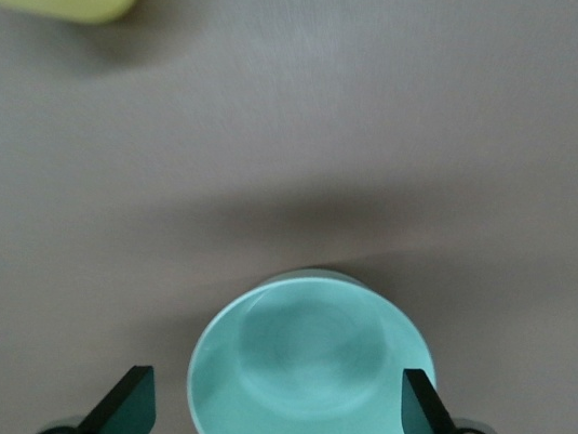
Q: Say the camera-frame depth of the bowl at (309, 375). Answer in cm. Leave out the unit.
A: 25.7
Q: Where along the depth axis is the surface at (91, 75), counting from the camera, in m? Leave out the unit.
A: 0.214
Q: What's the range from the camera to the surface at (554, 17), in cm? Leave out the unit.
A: 19.8
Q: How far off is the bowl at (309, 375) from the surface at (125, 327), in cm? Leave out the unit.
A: 11.4
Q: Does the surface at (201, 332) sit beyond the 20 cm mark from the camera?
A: yes
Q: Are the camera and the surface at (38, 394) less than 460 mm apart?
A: yes
